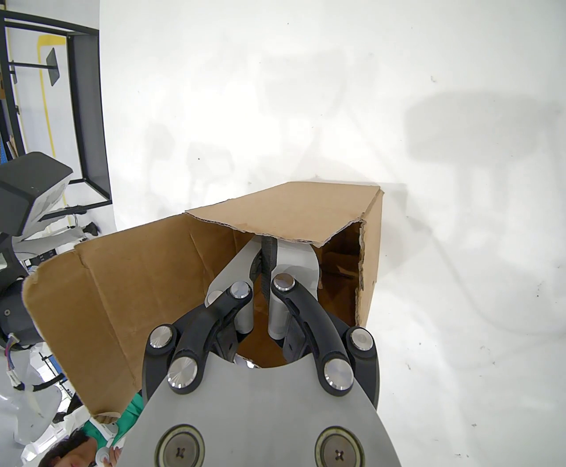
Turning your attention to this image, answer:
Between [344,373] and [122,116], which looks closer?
[344,373]

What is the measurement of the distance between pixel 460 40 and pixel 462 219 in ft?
0.353

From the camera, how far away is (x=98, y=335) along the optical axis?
0.094m

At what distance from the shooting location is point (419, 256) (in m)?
0.157

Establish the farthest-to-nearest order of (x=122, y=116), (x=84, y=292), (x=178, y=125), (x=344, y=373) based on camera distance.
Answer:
1. (x=122, y=116)
2. (x=178, y=125)
3. (x=84, y=292)
4. (x=344, y=373)

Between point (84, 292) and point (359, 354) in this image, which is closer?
point (359, 354)

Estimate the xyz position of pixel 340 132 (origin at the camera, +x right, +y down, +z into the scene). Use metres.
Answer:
(0.053, -0.075, 0.159)

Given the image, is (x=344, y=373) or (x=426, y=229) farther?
(x=426, y=229)

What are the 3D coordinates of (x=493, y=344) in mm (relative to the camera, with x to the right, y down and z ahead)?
(171, 86, 146)

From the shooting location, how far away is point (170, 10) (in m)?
0.198

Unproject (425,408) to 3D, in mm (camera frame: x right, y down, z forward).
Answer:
(154, 174, 194)

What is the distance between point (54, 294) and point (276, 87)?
0.192 m

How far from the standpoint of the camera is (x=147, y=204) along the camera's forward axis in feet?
1.132

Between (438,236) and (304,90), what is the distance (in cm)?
14.9

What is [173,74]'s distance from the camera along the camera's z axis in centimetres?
22.3

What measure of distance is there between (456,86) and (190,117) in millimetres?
234

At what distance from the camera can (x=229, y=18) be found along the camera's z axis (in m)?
0.172

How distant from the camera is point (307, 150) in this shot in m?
0.177

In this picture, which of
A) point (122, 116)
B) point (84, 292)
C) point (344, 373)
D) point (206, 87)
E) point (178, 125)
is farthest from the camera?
point (122, 116)

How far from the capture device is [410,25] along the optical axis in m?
0.116

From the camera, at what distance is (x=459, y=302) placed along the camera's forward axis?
5.94 inches

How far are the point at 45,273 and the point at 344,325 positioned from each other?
0.386ft

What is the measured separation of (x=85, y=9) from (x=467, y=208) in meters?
2.433
